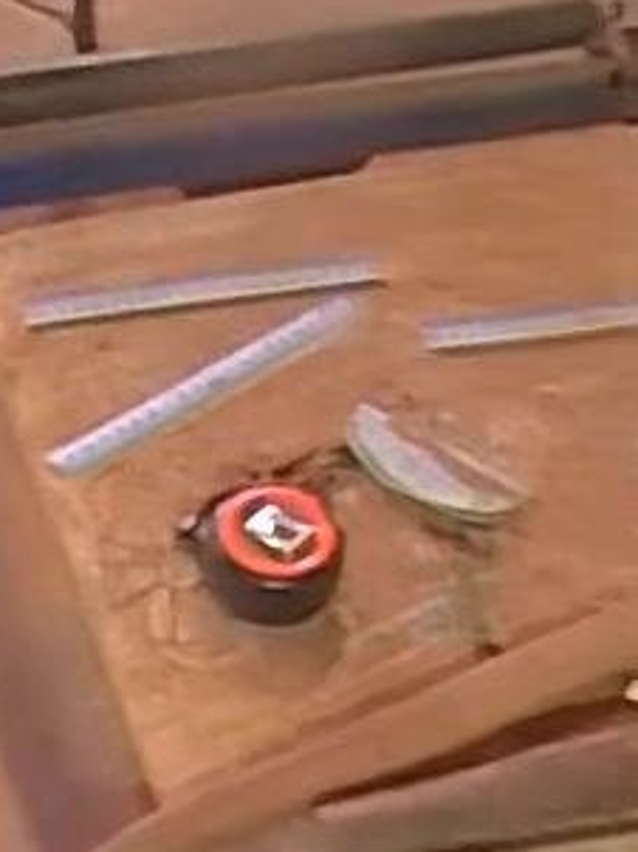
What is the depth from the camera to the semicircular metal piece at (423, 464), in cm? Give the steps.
Opposite edges: (348, 421), (515, 511)
Real size across the view ≈ 9.3 cm
Size in the image = √((515 − 348)² + (511 − 421)²) = 190 px
Focal length ≈ 1570 px
Distance from the camera = focal length × real size ÷ size in the image = 1570 × 9.3 ÷ 190 = 76.8 cm
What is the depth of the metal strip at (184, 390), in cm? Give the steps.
Opposite edges: (52, 471), (361, 302)
Real size across the view ≈ 18.0 cm
Size in the image = √((361 − 52)² + (471 − 302)²) = 352 px
Distance from the camera = focal length × real size ÷ size in the image = 1570 × 18.0 ÷ 352 = 80.3 cm
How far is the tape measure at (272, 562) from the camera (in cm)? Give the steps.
Opposite edges: (179, 536), (345, 536)
Real size across the view ≈ 7.4 cm
Size in the image = 345 − 179 = 166 px
Distance from the camera = focal length × real size ÷ size in the image = 1570 × 7.4 ÷ 166 = 70.0 cm
